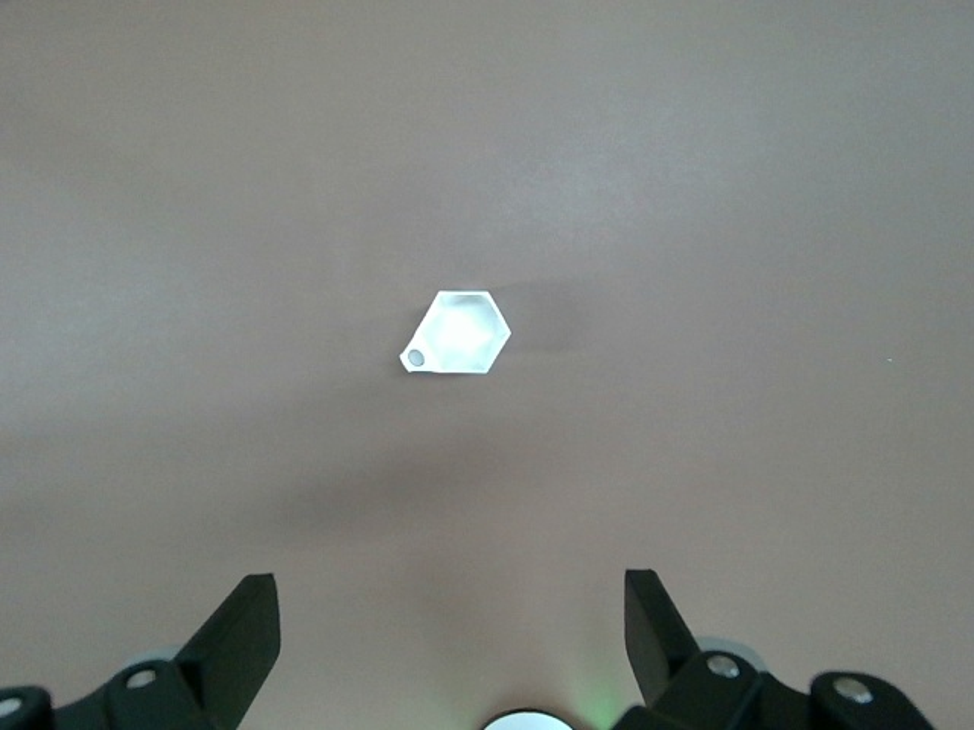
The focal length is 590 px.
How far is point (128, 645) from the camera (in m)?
0.745
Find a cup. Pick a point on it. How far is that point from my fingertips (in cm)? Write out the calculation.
Where the fingertips would meet: at (452, 581), depth ≈ 16.4 cm
Cup: at (457, 335), depth ≈ 65.1 cm
Forward = object depth - fingertip depth = 65.1 - 16.4 = 48.7 cm
Right of the fingertips ≈ -2.6 cm
Down from the fingertips ≈ -9.5 cm
Distance = sqrt(forward^2 + right^2 + down^2) = sqrt(48.7^2 + (-2.6)^2 + (-9.5)^2) = 49.7 cm
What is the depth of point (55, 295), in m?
0.669
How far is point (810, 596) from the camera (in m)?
0.678
